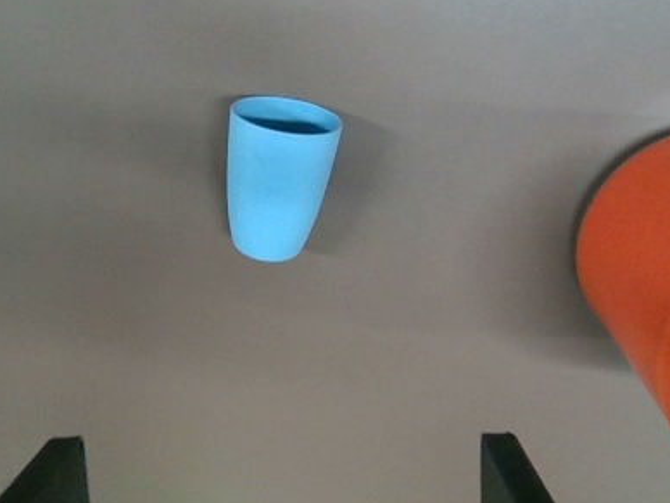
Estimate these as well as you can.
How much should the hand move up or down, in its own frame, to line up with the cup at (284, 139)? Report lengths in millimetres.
68 up
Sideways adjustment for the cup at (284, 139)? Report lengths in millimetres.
16 to the left
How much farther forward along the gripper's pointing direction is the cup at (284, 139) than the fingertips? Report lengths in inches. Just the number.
11.3
